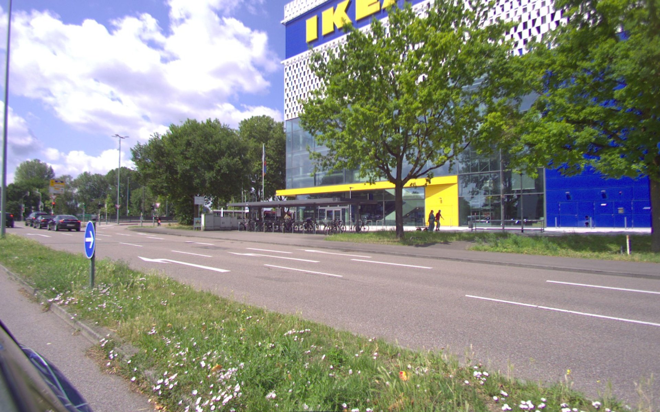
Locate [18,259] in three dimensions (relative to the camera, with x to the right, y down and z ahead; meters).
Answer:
(-9.19, 1.58, 10.27)

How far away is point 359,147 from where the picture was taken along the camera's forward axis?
18464mm

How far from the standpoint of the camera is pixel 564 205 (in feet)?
94.4

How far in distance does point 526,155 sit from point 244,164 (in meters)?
26.2

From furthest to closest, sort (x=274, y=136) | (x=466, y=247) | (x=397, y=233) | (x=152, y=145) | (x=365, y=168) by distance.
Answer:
1. (x=274, y=136)
2. (x=152, y=145)
3. (x=397, y=233)
4. (x=365, y=168)
5. (x=466, y=247)

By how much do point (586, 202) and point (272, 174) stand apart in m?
46.5

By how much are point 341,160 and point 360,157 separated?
93.8 inches

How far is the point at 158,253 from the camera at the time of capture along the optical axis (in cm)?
1380

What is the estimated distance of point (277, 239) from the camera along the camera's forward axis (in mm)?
23559

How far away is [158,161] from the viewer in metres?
32.9

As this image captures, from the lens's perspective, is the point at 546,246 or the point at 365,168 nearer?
the point at 546,246

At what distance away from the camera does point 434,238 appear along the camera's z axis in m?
21.6

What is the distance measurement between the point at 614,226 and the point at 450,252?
20138mm

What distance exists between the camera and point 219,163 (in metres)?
33.0

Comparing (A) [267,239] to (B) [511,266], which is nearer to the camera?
(B) [511,266]

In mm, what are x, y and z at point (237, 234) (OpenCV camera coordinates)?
(-7552, 2478, 29607)

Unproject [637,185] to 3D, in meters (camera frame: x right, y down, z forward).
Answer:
(23.65, -1.44, 25.97)

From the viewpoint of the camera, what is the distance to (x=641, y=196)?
25826 mm

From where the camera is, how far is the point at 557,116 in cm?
1478

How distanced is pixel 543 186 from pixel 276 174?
4440cm

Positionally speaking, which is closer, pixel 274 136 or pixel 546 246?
pixel 546 246

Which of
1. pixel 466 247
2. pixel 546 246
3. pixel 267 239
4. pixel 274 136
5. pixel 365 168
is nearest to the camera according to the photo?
pixel 546 246

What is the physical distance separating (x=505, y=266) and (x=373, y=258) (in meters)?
4.76
